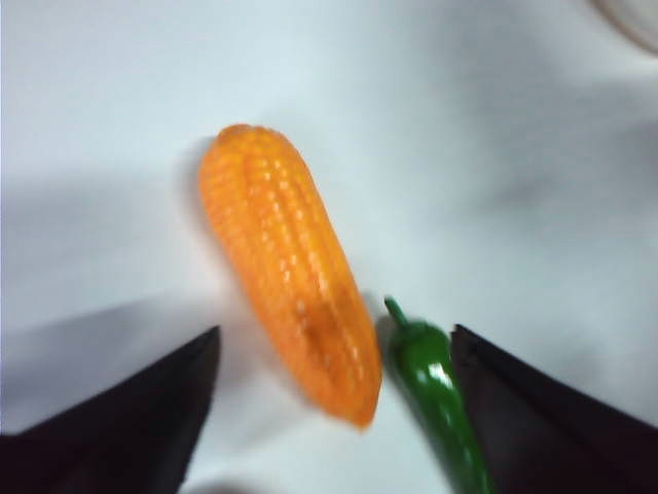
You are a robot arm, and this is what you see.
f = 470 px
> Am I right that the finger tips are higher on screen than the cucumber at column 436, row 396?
yes
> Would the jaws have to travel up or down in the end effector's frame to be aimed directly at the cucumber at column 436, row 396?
down
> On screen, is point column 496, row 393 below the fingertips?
yes
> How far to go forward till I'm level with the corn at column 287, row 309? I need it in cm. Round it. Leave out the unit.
5
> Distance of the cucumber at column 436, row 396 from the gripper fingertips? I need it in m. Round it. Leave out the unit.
0.10
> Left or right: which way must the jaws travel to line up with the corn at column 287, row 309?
left
